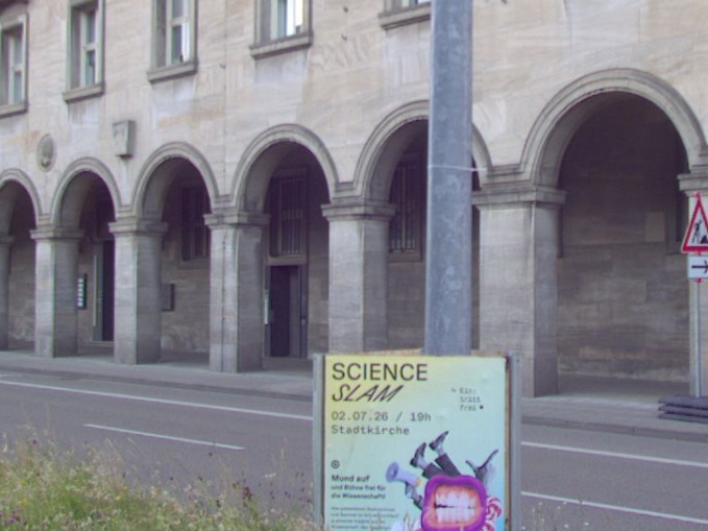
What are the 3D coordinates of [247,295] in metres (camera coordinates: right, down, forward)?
(-2.22, 0.61, 21.99)

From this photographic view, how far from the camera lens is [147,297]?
24.5 m

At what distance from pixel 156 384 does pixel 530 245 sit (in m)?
8.24

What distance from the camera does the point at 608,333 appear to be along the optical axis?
1965 centimetres

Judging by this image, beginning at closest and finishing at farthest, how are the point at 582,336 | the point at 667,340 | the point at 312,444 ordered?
1. the point at 312,444
2. the point at 667,340
3. the point at 582,336

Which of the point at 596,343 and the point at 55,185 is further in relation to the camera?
the point at 55,185

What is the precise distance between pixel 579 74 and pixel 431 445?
272 inches

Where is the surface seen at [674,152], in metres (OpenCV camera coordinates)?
(5.81, -1.99, 18.68)

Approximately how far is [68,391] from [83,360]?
25.6 ft

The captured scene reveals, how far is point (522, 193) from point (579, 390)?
12.2 feet

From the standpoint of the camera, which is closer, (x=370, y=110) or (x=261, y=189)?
(x=370, y=110)

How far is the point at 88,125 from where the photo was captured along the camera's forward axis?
25.9m

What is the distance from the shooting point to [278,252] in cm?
2637

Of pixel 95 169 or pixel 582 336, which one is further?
pixel 95 169

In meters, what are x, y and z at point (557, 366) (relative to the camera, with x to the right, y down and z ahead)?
(3.35, 1.61, 16.96)

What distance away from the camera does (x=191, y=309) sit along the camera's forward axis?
28.5 metres

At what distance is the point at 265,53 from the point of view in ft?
69.7

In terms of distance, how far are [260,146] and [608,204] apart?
278 inches

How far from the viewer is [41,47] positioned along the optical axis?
90.2 ft

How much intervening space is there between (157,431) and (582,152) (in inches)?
420

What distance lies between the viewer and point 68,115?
87.2ft

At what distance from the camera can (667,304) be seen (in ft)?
61.4

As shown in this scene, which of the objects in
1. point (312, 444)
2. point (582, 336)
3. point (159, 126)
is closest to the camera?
point (312, 444)
